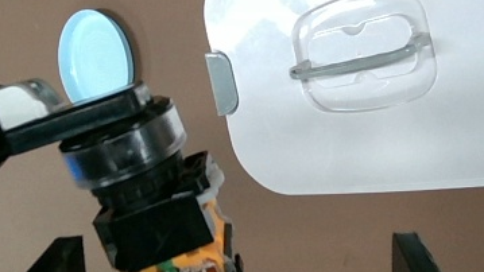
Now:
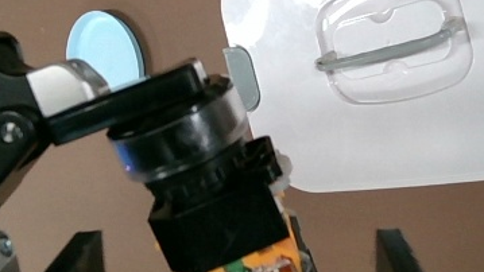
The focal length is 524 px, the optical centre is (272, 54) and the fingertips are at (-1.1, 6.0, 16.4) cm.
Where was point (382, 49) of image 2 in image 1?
[352, 60]
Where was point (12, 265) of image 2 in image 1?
out of view
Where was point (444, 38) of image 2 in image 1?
[410, 52]
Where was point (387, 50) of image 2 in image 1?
[357, 62]
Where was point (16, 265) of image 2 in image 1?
out of view
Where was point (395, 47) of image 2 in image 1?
[365, 59]
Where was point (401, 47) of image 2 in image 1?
[370, 60]
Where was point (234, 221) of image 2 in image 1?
[164, 226]
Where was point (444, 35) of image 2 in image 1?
[409, 50]
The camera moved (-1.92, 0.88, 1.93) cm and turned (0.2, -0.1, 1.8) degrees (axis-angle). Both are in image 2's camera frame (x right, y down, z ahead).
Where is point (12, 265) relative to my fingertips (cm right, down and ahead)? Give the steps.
Match in image 1: out of view, so can't triangulate
Depth: about 14.4 cm
Right of the camera = (x - centre x) * depth / focal length = (12 - 272) * 14.4 / 524 = -7.1 cm
Down from the camera = (y - centre y) * depth / focal length = (265 - 54) * 14.4 / 524 = 5.8 cm
Offset = (right, down, depth) - fingertips = (-7.1, 5.8, 14.4) - (-1.1, 6.0, 16.4) = (-6.0, -0.2, -2.0) cm
Would closing now pinch that exact spot? no
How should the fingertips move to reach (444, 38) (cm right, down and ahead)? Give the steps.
Match in image 1: (410, 52)
Lens distortion: small
Without the rotation = (410, 52) rotated by (-0.2, 0.1, -1.8) degrees = (411, 49)
Parallax in x = 411 - 444 = -33 px
Pixels from centre = 411 - 272 = 139 px
Depth = (focal length * move right - pixels from centre * move ahead) / parallax = (524 * (-1.92) - 139 * 1.93) / (-33) = (-1006.08 - 268.27) / (-33) = -1274.35 / (-33) = 38.6 cm
Right of the camera = (x - centre x) * depth / focal length = (444 - 272) * 38.6 / 524 = 12.7 cm
Down from the camera = (y - centre y) * depth / focal length = (38 - 54) * 38.6 / 524 = -1.2 cm
Offset = (right, down, depth) - fingertips = (12.7, -1.2, 38.6) - (-1.1, 6.0, 16.4) = (13.8, -7.2, 22.2) cm
Would closing now pinch that exact spot? no
